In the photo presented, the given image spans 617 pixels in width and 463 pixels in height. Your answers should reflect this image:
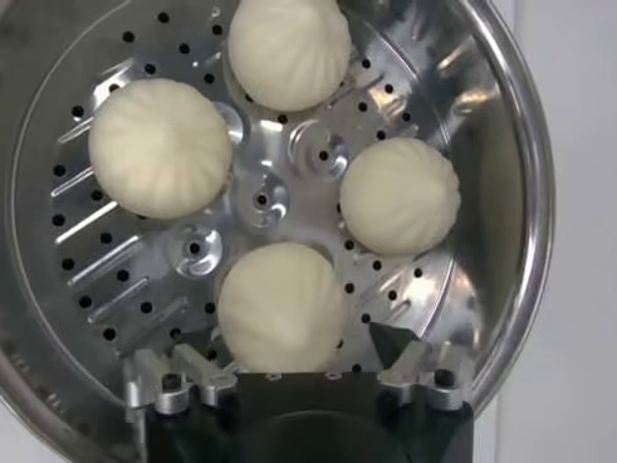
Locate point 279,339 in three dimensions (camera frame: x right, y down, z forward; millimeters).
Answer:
(-16, 58, 222)

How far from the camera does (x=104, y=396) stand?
0.215 metres

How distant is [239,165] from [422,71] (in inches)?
5.25

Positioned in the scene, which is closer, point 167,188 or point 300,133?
point 167,188

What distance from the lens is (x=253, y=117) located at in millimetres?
253

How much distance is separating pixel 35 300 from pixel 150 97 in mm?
122

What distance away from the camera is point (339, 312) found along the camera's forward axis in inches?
9.35

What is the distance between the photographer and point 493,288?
251 millimetres

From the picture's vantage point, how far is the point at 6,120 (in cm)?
19.8

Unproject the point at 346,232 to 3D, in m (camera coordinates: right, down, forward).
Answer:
(0.023, 0.000, 0.266)

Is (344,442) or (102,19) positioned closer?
(344,442)

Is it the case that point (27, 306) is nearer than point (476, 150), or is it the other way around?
point (27, 306)

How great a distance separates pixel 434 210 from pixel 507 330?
0.075 meters

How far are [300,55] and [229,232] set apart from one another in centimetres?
10.5

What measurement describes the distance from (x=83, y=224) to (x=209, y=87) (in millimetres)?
109

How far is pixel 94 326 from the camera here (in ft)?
0.723

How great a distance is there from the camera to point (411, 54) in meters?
0.272

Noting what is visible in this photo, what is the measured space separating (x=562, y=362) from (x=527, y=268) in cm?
30.5

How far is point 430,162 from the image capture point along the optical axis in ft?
0.789

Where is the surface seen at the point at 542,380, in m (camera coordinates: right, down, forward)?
(0.253, 0.162, 0.466)

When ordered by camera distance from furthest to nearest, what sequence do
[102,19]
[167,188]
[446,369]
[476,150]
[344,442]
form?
[476,150], [102,19], [167,188], [446,369], [344,442]

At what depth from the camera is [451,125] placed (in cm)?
27.6

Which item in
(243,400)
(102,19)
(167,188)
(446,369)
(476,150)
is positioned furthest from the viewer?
(476,150)
